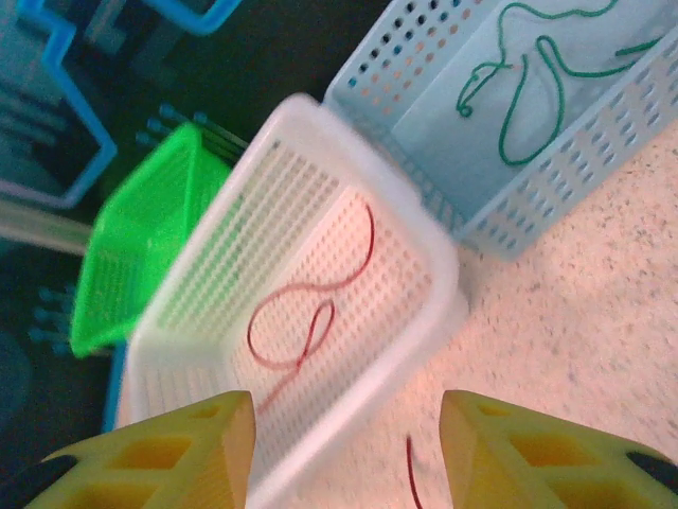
Give the lateral move that would center the gripper on the basket at (398, 87). Give it in centimeters. Spell it out.
right: five centimetres

How far forward is the basket at (398, 87), measured from the fingertips along where the gripper points, in centimeters? Spell it out.
thirty-five centimetres

In the image, to point at the basket at (398, 87), up or down for the end effector?
up

